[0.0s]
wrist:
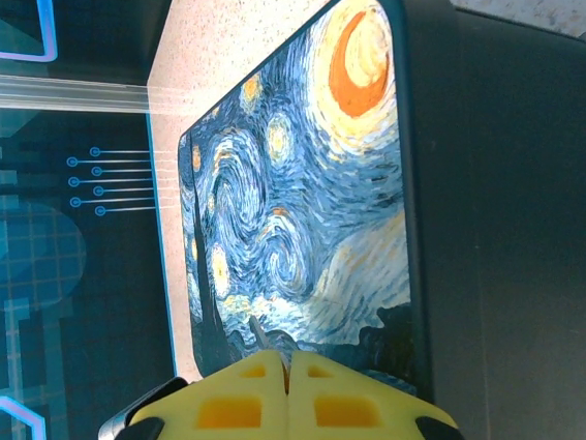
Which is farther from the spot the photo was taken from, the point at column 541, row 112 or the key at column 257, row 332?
key at column 257, row 332

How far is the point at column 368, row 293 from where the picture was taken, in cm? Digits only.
8.8

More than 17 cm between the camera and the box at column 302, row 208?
Nope

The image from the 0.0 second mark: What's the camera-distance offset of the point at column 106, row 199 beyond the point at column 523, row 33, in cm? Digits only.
62.9

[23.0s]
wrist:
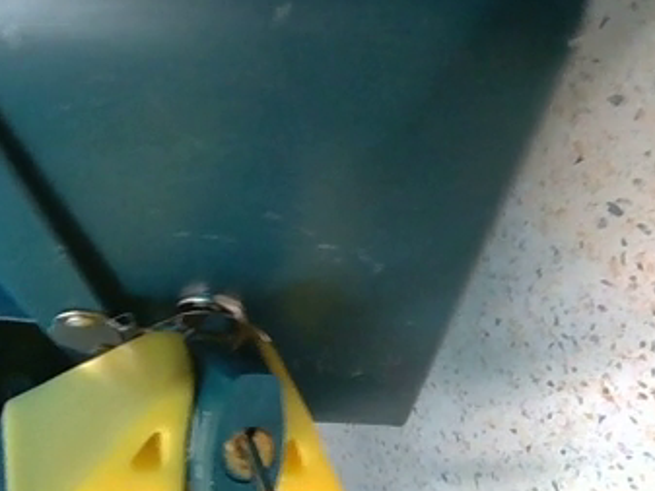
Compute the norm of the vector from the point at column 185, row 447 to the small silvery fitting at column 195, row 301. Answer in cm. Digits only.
2.3

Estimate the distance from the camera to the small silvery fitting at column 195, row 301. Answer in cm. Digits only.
12.4

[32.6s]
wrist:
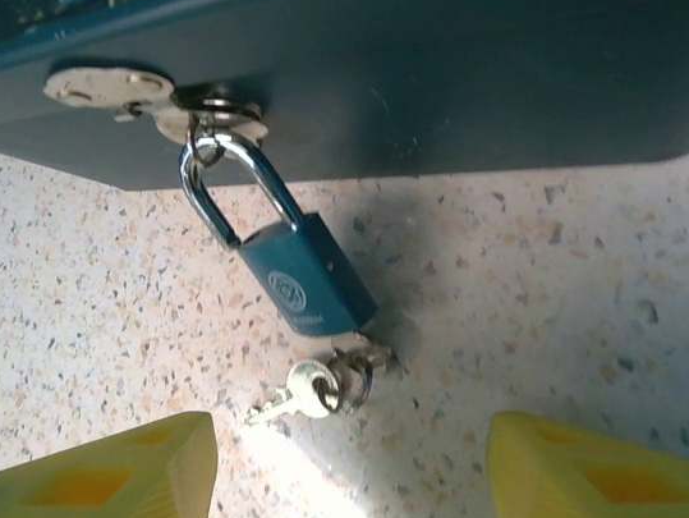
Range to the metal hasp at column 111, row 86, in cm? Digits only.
7.1

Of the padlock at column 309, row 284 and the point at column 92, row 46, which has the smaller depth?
point at column 92, row 46

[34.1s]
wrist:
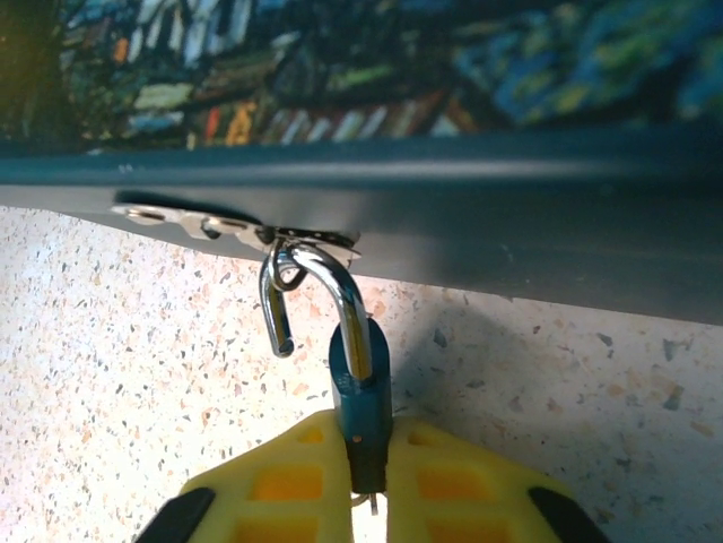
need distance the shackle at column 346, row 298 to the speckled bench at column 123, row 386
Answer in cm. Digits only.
12.7

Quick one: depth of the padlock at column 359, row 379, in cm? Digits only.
7.6

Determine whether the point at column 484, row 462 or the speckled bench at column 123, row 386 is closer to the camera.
point at column 484, row 462

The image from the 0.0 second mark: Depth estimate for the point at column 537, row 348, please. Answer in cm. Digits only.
9.1

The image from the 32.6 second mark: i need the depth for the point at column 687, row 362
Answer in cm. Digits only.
8.9

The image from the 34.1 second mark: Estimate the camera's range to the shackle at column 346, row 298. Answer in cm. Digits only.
6.8

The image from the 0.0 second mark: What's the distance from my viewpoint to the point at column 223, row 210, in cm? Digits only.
16.2

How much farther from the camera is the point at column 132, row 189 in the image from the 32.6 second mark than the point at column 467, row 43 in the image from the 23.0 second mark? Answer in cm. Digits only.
8.8

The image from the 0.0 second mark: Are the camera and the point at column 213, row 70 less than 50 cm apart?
Yep

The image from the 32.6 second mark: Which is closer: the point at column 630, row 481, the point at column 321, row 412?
point at column 630, row 481

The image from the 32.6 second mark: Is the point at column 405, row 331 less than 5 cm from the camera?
Nope

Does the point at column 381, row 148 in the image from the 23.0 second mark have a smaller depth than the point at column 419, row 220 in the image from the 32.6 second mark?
Yep

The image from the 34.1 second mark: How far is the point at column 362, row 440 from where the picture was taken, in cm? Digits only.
8.1

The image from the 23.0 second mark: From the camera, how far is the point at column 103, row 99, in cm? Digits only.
8.0

